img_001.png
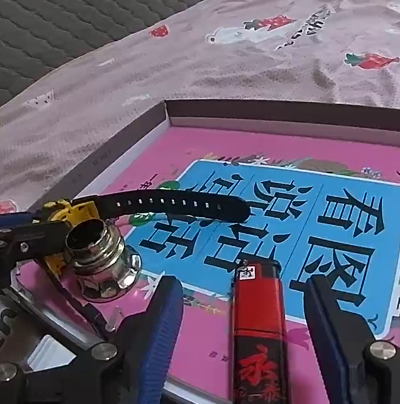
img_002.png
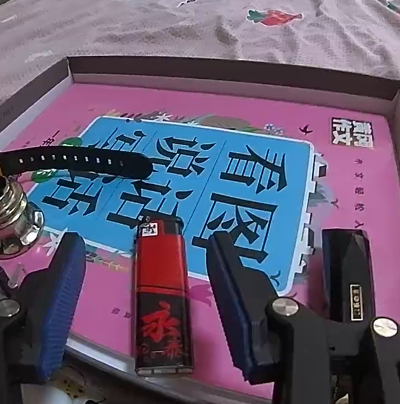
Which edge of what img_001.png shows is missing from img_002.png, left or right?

left

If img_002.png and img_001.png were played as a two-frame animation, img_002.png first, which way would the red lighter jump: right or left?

right

